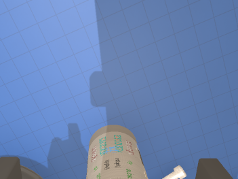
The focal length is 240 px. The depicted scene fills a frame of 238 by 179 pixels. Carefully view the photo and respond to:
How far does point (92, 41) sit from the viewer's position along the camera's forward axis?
0.669ft

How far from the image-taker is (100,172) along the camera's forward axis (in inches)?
6.22

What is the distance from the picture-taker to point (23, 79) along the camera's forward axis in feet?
0.680

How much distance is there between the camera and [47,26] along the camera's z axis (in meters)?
0.198

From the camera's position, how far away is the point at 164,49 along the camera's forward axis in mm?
211

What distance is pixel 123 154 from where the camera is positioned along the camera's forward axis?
6.91 inches

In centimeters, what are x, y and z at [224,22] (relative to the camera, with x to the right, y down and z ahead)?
(8.5, -5.3, 20.9)

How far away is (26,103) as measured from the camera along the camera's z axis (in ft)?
0.700

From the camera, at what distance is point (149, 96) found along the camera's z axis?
0.723 feet

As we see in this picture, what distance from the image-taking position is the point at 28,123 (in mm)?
218
